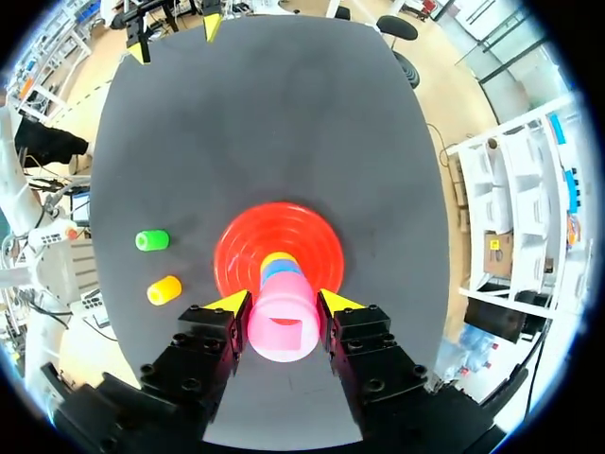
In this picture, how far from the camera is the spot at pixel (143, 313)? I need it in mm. 240 millimeters
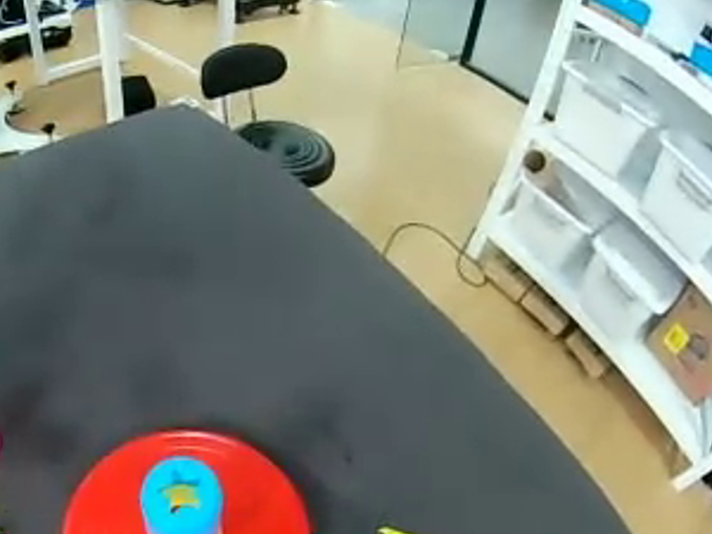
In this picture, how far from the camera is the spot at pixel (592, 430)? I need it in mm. 1399 millimeters
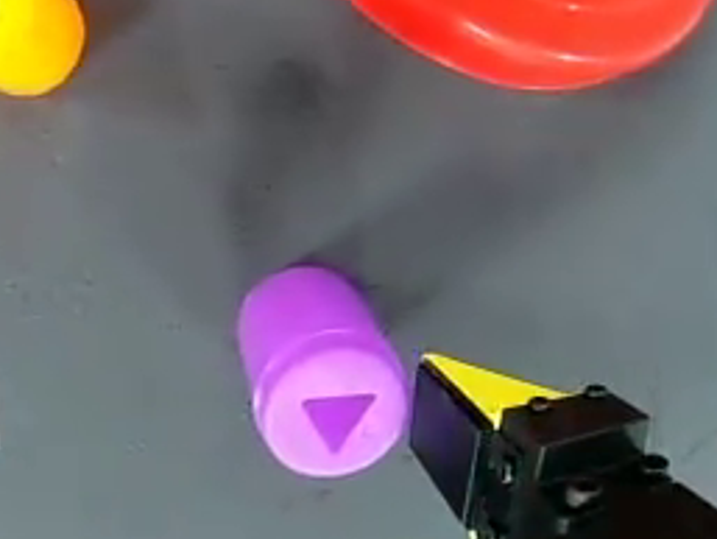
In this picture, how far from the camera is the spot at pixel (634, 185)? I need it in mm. 174 millimeters
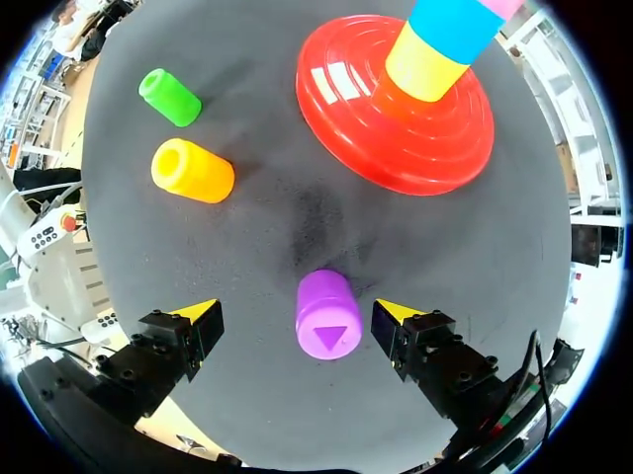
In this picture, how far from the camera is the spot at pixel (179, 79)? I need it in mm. 131 millimeters
